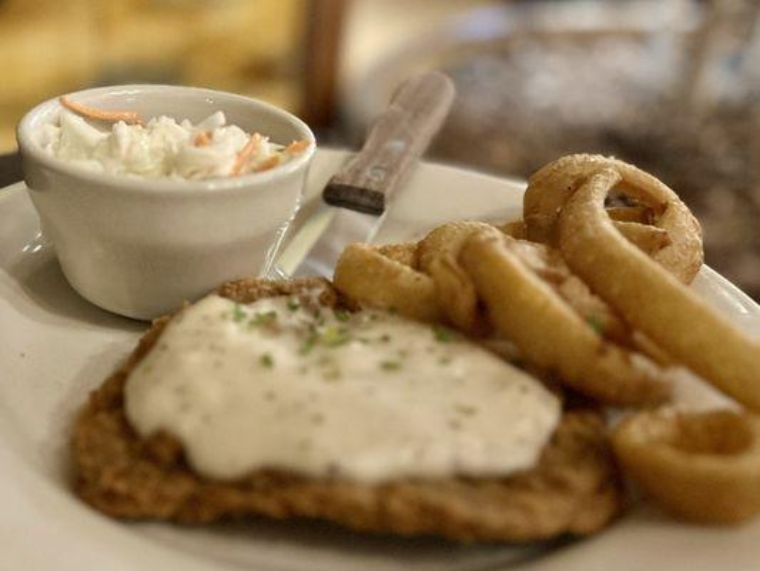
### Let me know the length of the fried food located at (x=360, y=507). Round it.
About 14 cm.

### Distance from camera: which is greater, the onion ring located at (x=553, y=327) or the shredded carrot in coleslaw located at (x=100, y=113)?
The shredded carrot in coleslaw.

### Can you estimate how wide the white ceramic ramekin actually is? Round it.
About 8 cm.

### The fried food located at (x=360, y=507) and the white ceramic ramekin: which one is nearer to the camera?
The fried food.

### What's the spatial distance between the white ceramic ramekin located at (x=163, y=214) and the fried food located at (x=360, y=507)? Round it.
About 12 cm.

